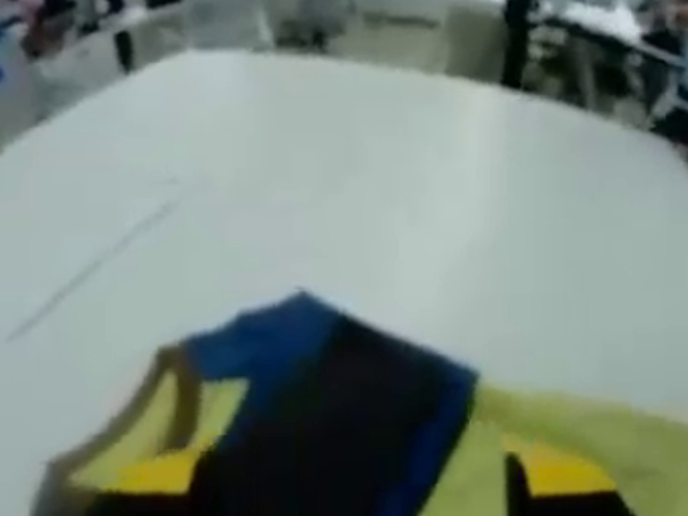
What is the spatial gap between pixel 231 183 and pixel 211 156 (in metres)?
0.080

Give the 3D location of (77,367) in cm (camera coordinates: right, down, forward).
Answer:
(-21.1, 8.3, 28.5)

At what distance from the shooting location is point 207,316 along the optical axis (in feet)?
1.056

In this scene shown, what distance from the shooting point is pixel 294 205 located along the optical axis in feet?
1.400

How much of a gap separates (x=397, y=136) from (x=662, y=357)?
1.302 ft

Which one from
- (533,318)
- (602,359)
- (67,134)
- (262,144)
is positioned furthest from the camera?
(67,134)

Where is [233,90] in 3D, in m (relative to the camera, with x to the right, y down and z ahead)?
(-0.197, -0.301, 0.713)

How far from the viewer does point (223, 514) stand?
0.664 feet

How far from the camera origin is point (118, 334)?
31.0cm

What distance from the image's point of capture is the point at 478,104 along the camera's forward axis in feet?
2.006

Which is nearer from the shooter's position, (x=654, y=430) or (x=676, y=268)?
(x=654, y=430)

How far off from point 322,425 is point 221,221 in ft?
0.798

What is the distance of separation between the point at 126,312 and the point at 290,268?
146mm

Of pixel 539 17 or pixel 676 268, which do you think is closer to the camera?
pixel 676 268

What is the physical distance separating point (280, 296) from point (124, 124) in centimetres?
52.6

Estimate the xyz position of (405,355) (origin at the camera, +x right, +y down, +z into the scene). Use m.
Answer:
(0.039, 0.062, 0.269)

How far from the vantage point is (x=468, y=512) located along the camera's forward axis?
19.9 centimetres

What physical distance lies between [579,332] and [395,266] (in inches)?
6.24

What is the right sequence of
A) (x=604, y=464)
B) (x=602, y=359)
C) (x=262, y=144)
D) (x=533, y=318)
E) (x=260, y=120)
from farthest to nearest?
(x=260, y=120), (x=262, y=144), (x=533, y=318), (x=602, y=359), (x=604, y=464)

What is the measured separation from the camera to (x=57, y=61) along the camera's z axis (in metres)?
1.619

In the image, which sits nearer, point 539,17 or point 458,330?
point 458,330

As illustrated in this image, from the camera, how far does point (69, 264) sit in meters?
0.380

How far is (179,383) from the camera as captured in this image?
271 mm
